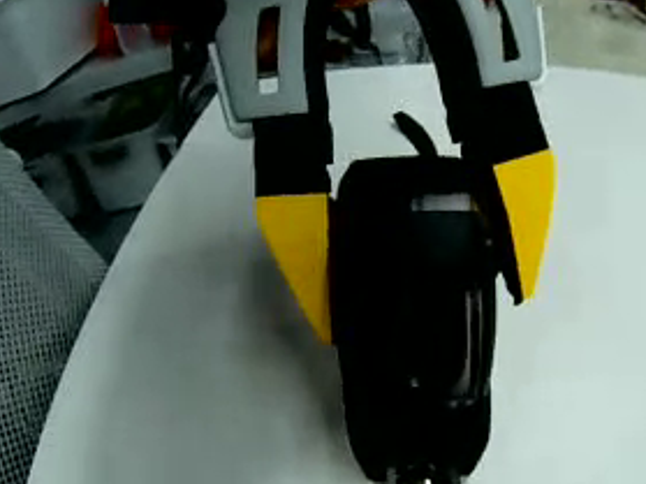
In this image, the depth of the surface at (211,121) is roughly 418 mm.
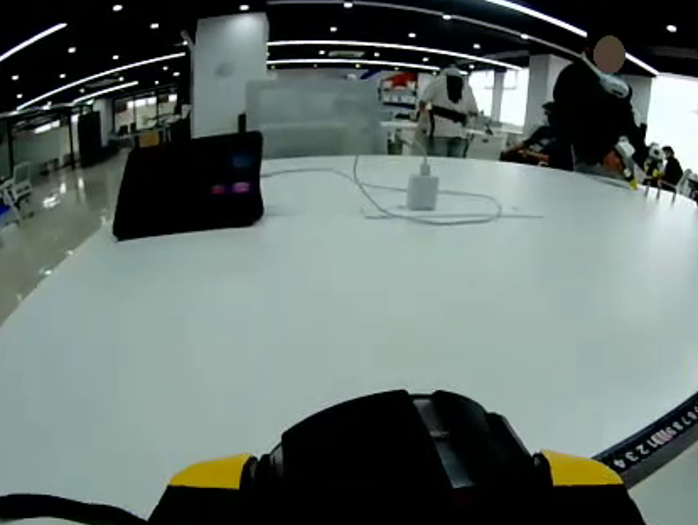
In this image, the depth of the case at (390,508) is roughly 62 mm.
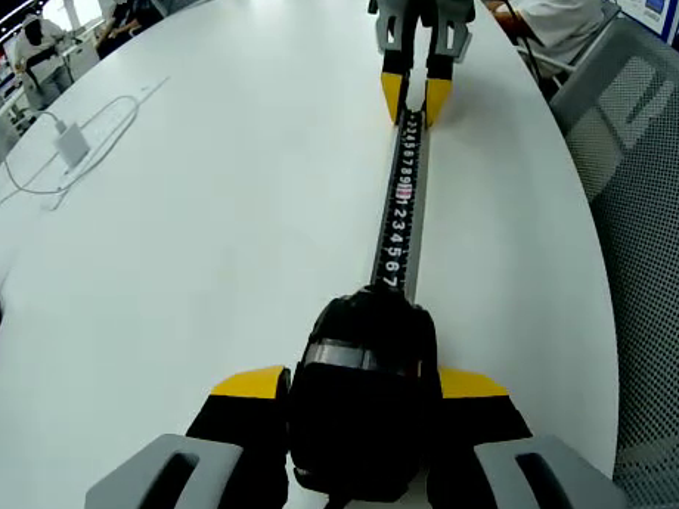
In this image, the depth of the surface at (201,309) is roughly 194 mm.
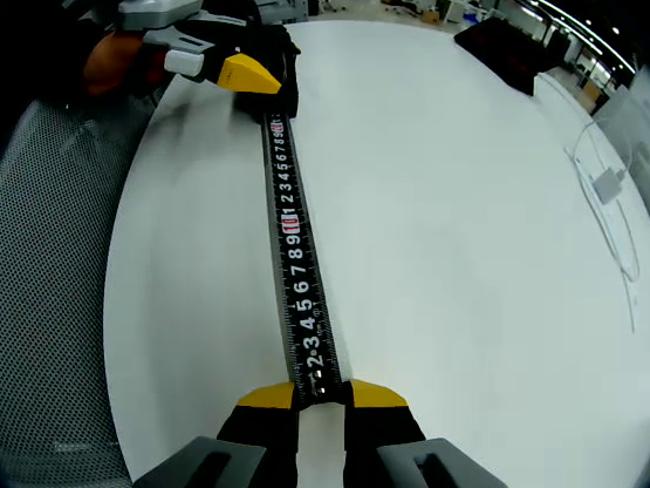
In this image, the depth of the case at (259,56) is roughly 164 mm.
